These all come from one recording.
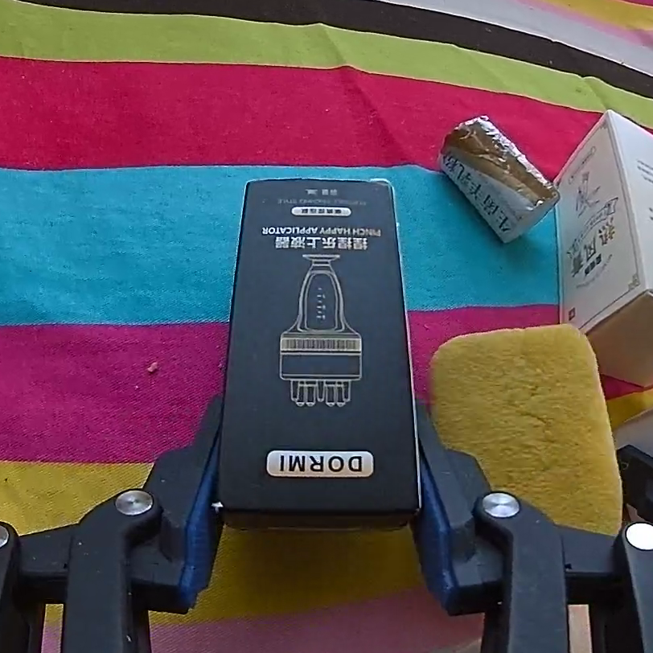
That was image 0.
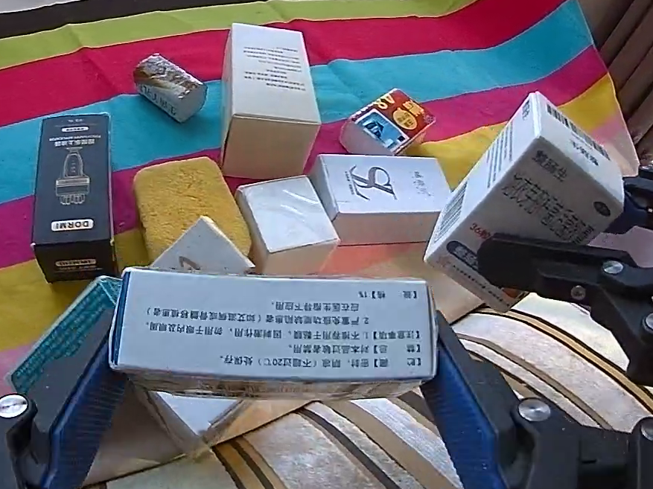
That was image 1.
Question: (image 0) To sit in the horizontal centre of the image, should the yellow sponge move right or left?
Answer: left

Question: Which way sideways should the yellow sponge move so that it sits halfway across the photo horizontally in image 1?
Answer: right

